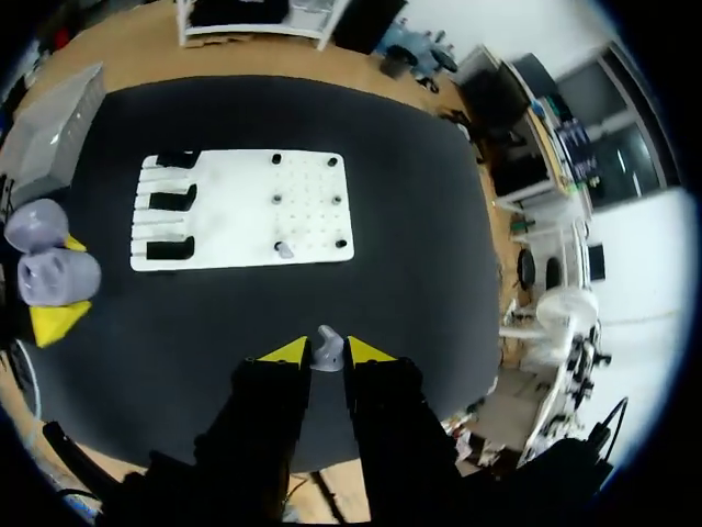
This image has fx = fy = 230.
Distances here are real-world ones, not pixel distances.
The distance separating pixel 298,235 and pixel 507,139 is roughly 1.92m.
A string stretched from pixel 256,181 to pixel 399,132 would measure 0.29m.
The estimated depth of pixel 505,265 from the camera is 1.66m.
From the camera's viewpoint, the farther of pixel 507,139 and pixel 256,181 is pixel 507,139.
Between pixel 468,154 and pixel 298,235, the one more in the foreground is pixel 298,235.
